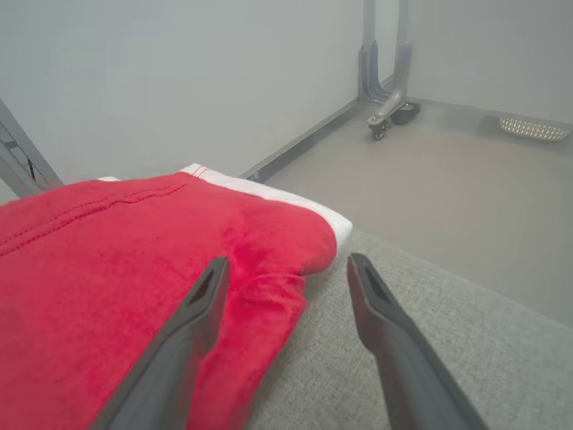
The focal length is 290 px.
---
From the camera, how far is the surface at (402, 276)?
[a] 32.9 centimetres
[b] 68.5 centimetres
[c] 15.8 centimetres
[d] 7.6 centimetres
c
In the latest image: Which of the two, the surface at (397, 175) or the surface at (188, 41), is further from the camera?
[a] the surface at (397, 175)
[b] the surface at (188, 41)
a
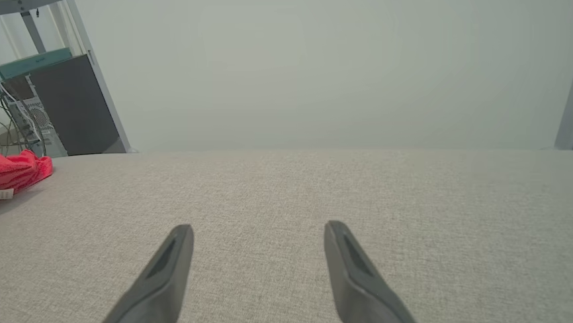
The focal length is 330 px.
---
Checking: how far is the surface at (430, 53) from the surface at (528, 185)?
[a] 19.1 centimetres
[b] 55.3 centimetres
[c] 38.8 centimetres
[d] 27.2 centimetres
c
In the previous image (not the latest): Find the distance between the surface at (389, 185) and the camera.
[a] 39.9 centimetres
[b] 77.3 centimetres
b
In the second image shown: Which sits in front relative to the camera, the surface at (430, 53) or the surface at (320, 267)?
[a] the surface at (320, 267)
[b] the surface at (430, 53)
a
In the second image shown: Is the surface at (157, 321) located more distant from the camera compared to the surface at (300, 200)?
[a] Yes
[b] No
b
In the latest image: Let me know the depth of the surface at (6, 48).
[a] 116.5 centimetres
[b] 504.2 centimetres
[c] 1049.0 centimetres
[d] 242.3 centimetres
d
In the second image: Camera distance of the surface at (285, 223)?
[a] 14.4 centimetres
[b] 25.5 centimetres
b
